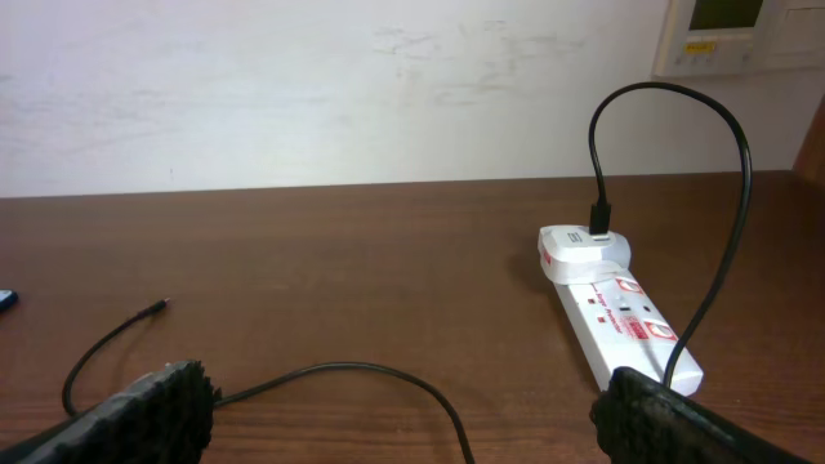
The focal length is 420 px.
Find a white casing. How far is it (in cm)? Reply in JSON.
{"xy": [625, 335], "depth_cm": 30.4}
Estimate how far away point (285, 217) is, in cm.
55.0
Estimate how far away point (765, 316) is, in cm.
35.2
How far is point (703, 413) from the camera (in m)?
0.068
